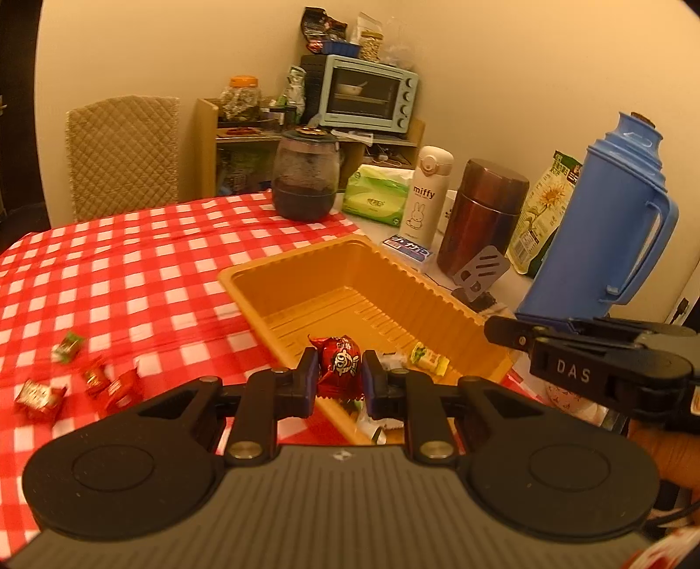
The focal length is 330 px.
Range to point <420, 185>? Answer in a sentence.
The z-distance from the camera to point <420, 185> is 53.5 centimetres.
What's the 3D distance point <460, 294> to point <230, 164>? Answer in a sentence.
Between point <460, 294> and point <230, 164>, the distance is 117.6 centimetres.
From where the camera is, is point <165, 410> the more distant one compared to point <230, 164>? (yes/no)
no
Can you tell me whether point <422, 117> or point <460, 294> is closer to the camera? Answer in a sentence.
Depth-wise, of point <422, 117> and point <460, 294>, the nearer is point <460, 294>.
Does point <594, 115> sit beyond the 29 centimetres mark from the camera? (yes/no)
yes
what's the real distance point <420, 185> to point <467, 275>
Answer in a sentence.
A straight line from point <420, 185> to point <467, 275> would be 17.9 centimetres long.
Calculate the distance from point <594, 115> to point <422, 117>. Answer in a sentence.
The actual distance between point <594, 115> and point <422, 117> is close to 78.3 centimetres.
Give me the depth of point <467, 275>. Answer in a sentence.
The scene depth at point <467, 275> is 46.1 centimetres.
